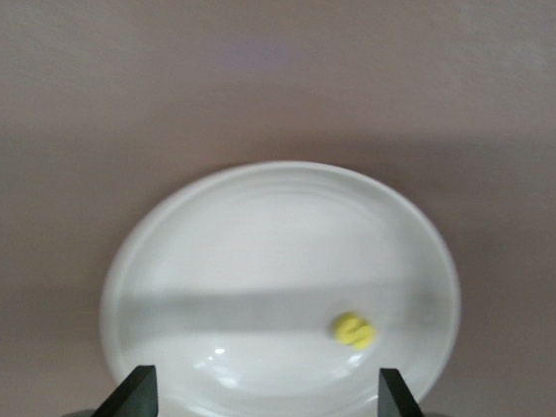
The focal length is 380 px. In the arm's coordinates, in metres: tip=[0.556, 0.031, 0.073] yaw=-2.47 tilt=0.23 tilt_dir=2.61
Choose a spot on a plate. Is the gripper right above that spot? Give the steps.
Plate: at (229, 288)
Where the gripper would land: (267, 299)
Gap right in the picture: about -0.021 m
Gap up in the picture: about 0.009 m
Picture right, in the arm's axes = (cos(yaw), sin(yaw)) = (cos(-2.47), sin(-2.47)) = (-0.783, -0.622)
Picture up, in the arm's axes = (-sin(yaw), cos(yaw)) = (0.622, -0.783)
Move = gap right * picture right + gap up * picture up = -0.021 * (-0.783, -0.622) + 0.009 * (0.622, -0.783) = (0.022, 0.006) m
New position = tip + move = (0.556, 0.031) + (0.022, 0.006) = (0.578, 0.037) m
Distance to move = sqrt(0.022^2 + 0.006^2) = 0.023 m
Lined up (within 0.02 m)? 0.023 >= 0.02, so no
